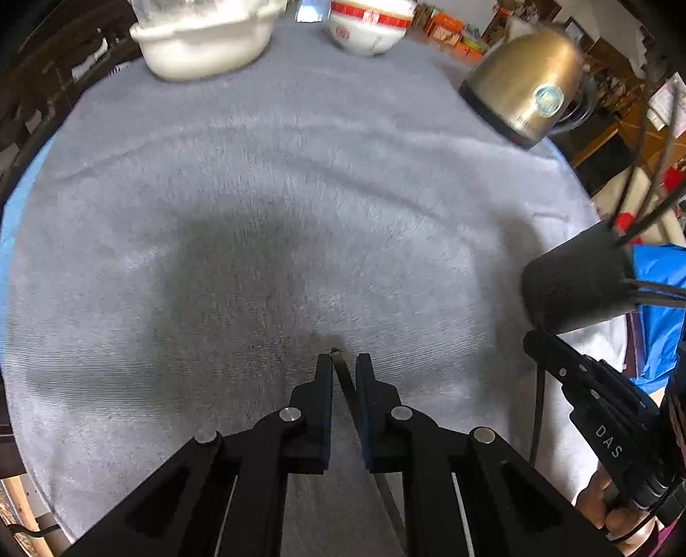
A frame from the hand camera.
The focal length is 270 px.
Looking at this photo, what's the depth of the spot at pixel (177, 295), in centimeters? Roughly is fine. 13 centimeters.
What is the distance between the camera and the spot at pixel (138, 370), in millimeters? 113 millimeters.
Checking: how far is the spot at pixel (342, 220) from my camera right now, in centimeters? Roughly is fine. 18 centimeters.
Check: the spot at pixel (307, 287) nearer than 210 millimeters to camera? Yes.
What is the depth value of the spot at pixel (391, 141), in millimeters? 224 millimeters.
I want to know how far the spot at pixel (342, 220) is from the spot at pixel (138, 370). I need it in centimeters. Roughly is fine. 16 centimeters.
